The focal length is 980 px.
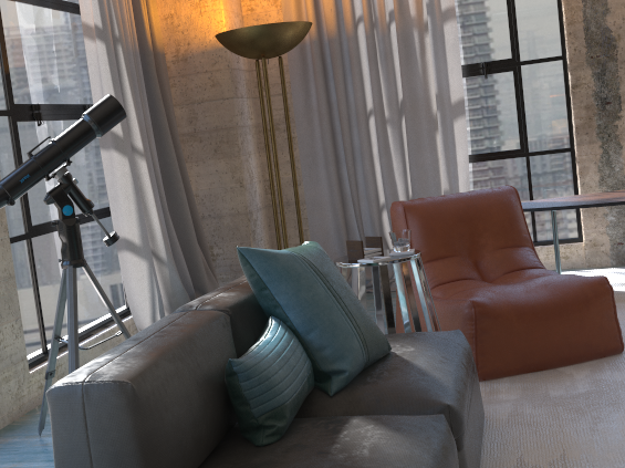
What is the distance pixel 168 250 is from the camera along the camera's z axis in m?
5.78

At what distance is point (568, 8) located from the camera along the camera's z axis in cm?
670

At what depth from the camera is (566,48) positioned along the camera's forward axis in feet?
22.1

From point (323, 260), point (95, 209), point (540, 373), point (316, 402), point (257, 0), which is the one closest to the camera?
point (316, 402)

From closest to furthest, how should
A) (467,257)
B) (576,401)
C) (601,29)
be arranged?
(576,401) < (467,257) < (601,29)

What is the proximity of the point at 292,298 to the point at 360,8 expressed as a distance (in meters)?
4.28

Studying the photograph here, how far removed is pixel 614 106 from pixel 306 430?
15.8 feet

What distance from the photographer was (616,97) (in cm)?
670

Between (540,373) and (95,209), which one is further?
(95,209)

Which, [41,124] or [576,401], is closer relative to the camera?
[576,401]

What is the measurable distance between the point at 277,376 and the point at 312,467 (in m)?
0.35

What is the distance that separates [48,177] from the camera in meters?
3.80

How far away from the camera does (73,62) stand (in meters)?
5.61

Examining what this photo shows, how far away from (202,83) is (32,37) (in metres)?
1.75

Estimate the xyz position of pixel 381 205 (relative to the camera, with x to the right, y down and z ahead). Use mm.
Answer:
(474, -200, 6915)

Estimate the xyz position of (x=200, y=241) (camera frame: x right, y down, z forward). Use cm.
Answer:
(-73, 5, 639)

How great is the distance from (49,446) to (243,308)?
58.7 inches

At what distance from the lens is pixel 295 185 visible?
630 centimetres

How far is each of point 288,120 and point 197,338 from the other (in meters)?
3.86

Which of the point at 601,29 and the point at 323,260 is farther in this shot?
the point at 601,29

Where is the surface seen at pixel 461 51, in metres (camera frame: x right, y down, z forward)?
(1.03, -1.27, 6.94)

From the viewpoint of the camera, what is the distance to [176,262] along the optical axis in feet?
19.8

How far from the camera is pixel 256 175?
279 inches
